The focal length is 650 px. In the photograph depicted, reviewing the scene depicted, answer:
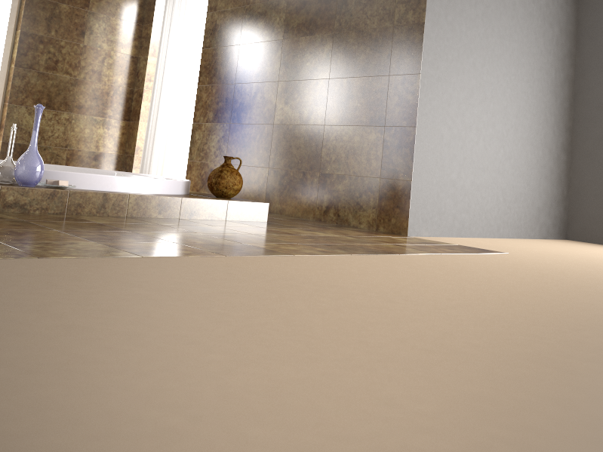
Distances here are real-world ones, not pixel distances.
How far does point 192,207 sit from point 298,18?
208 centimetres

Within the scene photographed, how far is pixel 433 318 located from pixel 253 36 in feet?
14.3

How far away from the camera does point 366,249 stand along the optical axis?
10.4 feet

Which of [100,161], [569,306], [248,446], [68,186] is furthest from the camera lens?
[100,161]

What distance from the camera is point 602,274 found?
3151 mm

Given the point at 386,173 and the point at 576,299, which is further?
the point at 386,173

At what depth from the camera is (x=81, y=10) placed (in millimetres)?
6433

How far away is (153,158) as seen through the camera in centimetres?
651

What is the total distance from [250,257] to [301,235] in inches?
43.9

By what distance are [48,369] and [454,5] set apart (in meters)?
4.11

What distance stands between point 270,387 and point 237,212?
313 centimetres

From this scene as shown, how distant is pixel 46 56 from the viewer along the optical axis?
6.29 m

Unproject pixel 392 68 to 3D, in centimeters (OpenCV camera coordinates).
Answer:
(63, -108, 440)

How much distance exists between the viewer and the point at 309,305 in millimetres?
1659

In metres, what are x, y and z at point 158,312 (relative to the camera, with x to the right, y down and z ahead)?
(-0.30, 0.17, 1.42)

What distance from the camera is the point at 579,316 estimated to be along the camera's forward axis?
190cm

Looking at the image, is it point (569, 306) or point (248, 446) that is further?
point (569, 306)

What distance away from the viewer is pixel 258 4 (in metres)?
5.49

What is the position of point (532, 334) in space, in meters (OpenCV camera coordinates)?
(0.53, 0.24, 1.58)

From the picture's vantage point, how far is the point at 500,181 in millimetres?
5048

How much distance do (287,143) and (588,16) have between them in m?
3.08

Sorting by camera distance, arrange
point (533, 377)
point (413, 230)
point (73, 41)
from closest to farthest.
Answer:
point (533, 377) < point (413, 230) < point (73, 41)

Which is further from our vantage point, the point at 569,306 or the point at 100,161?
the point at 100,161
